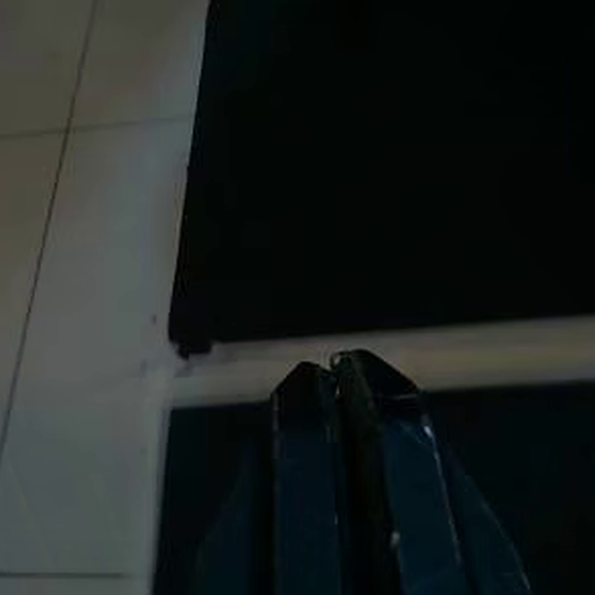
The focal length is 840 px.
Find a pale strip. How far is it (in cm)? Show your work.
Location: (533, 346)
Opposite edges: (540, 321), (545, 382)
Span in pixels = √((545 - 540)² + (382 - 321)²) = 61 px
Real span ≈ 6.2 cm
Distance = focal length · real span / span in pixels = 840 · 6.2 / 61 = 85.4 cm
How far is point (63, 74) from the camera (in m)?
1.104
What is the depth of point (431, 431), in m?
0.084
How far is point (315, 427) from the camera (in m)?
0.085
